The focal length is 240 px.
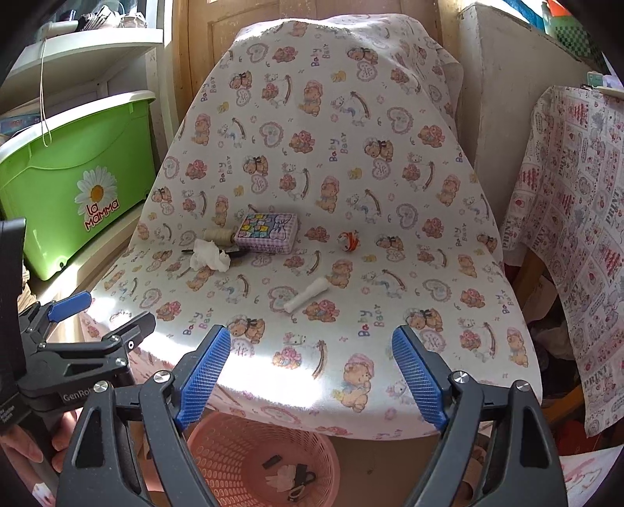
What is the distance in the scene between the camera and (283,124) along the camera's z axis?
0.273 m

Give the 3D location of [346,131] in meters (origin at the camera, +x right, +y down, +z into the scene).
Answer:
(0.043, -0.166, 0.268)

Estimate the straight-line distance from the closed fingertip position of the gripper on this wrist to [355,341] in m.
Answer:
0.079

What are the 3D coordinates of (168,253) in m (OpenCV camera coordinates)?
(-0.220, -0.014, 0.320)

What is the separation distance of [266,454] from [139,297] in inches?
17.35

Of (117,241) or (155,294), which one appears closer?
(155,294)

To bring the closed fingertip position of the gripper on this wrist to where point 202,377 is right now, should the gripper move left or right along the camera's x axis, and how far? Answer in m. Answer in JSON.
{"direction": "left", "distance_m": 0.045}

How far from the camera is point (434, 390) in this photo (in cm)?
6.7

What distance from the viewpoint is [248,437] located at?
386 mm

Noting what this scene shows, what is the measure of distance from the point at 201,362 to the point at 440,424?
0.299 ft

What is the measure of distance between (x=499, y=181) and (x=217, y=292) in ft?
1.766

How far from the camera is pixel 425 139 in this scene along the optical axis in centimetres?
24.9

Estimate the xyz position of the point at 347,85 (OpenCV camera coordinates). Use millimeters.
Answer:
(44, -217, 233)

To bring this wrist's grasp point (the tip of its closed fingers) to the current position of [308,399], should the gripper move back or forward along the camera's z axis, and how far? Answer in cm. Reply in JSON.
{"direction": "forward", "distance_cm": 2.7}

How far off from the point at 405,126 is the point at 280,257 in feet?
0.762

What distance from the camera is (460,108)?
14.28 inches

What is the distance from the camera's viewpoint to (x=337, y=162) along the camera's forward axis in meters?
0.289

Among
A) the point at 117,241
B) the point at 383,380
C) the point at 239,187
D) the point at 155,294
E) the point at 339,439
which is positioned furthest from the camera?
the point at 339,439

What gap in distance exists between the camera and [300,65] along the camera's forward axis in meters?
0.227

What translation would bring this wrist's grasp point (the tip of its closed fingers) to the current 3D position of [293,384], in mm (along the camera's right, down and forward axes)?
(-15, 56, 37)

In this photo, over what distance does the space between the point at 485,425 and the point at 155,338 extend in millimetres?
326

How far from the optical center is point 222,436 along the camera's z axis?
0.332 metres

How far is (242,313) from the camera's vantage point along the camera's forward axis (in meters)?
0.226

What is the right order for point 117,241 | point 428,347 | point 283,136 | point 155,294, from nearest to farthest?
1. point 428,347
2. point 155,294
3. point 283,136
4. point 117,241

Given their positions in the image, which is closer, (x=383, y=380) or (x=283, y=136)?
(x=383, y=380)

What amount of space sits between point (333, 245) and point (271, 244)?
3.15 inches

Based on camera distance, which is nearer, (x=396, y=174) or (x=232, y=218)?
(x=396, y=174)
